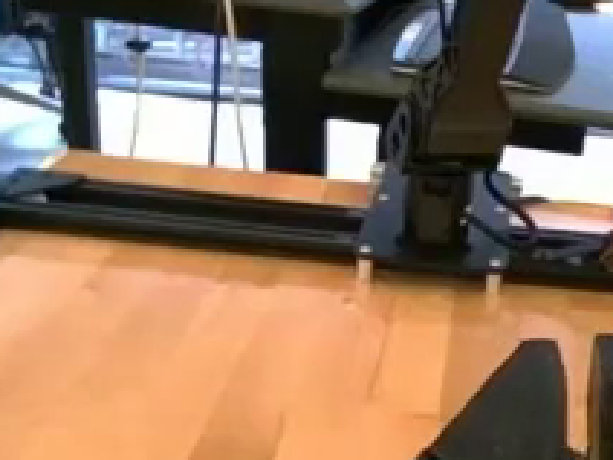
Question: depth from camera for the surface at (316, 215)
1: 86 cm 2: 144 cm
Answer: 1

Question: How far back from the lens is the surface at (117, 114)?
1: 638 cm 2: 299 cm
Answer: 2

Question: Compare the surface at (1, 157) with the surface at (218, 365): which one is closer to the camera?
1: the surface at (1, 157) 2: the surface at (218, 365)
Answer: 2

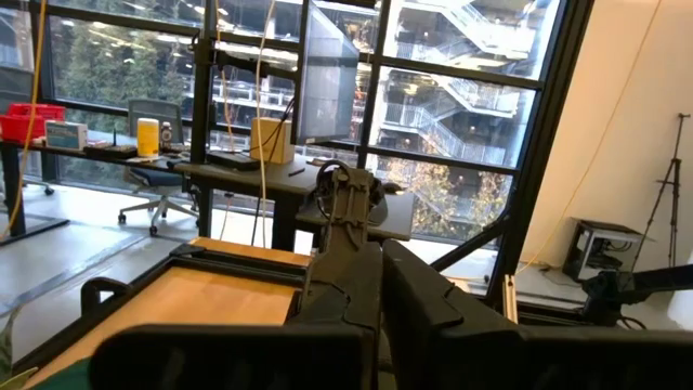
Question: depth from camera for the surface at (49, 280)
1: 208 cm 2: 115 cm
Answer: 1

Question: How far back from the lens is the surface at (121, 85)?
1: 333 cm 2: 164 cm
Answer: 1

Question: Compare the surface at (222, 222) with the surface at (191, 159): which one is closer to the camera?
1: the surface at (222, 222) 2: the surface at (191, 159)
Answer: 2

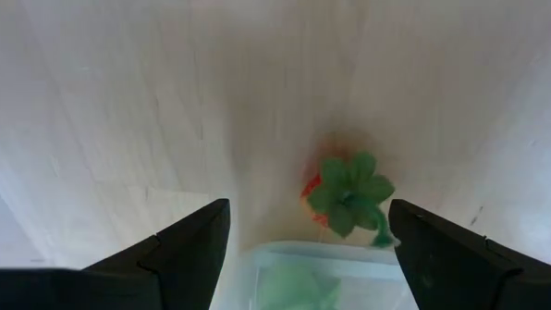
Question: depth from camera for the surface at (447, 35)
1: 2 cm 2: 4 cm 3: 8 cm
Answer: 3

Question: How far back from the lens is the surface at (226, 26)?
1: 33 cm 2: 9 cm 3: 17 cm
Answer: 2

Question: Compare the surface at (383, 149) with the surface at (199, 263): which one is closer to the camera?
1: the surface at (383, 149) 2: the surface at (199, 263)
Answer: 2

